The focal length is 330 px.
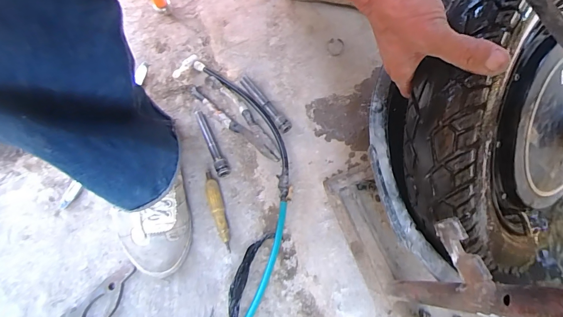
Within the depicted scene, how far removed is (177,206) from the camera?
50.0 centimetres

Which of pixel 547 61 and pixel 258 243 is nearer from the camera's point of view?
pixel 547 61

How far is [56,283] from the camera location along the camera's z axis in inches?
19.74

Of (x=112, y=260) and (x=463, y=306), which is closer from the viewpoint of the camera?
(x=463, y=306)

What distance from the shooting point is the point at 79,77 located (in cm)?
22.3

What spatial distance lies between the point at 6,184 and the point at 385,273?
63.5cm

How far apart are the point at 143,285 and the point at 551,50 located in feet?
1.943

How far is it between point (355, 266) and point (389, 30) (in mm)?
354

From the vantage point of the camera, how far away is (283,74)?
24.42 inches

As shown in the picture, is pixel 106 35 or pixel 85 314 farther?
pixel 85 314

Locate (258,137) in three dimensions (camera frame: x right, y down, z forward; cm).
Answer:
(-3.9, -3.5, 56.3)

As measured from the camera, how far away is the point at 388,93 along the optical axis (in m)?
0.399

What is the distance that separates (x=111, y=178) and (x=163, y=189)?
8.6cm

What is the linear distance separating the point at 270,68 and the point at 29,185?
1.511 feet

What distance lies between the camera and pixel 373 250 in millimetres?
483

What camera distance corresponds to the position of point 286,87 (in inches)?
24.07

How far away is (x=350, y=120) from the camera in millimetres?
582

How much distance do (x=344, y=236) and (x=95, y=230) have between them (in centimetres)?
39.7

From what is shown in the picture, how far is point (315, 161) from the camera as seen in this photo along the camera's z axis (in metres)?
0.559

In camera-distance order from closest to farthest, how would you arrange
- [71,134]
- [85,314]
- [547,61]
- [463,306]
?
[71,134] → [463,306] → [547,61] → [85,314]

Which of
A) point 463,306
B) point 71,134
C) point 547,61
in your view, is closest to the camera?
point 71,134

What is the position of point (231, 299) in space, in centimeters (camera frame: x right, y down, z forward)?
(-7.2, 20.3, 47.4)

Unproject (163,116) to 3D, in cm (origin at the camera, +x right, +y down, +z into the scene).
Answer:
(-15.1, -5.4, 42.2)
